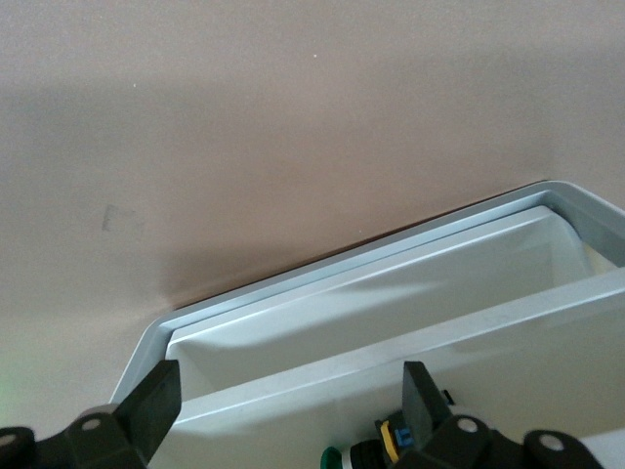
left/right distance from the fingertips to the green-capped button at (376, 453) -> right by 0.04 m
I'd like to know the vertical offset, gripper frame, from my fingers' line to the pulled-out white drawer at (343, 276). -> up by 0.03 m
How far does the arm still need to advance before the fingertips are even with the green-capped button at (376, 453)? -> about 0.02 m
If the gripper moves 0.2 m in the direction it points, is it still short of the pulled-out white drawer at (343, 276), or not? (yes/no) -> no
How far left or right of the fingertips is the pulled-out white drawer at (343, 276)? -> right by 0.03 m
